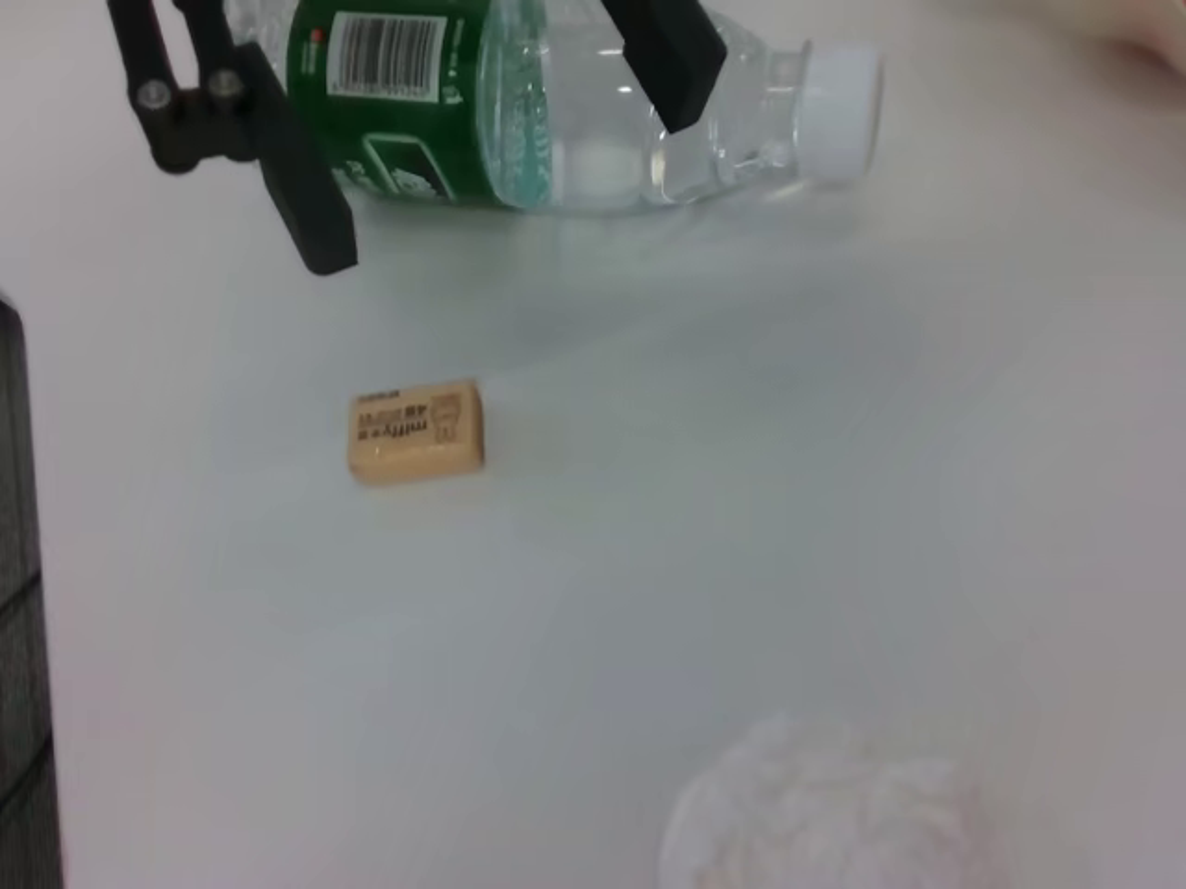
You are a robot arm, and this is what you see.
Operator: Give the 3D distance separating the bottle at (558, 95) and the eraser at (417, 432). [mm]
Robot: 93
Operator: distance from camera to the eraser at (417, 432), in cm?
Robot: 27.6
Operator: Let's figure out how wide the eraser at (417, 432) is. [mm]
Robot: 23
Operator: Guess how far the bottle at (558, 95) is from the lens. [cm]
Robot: 28.7
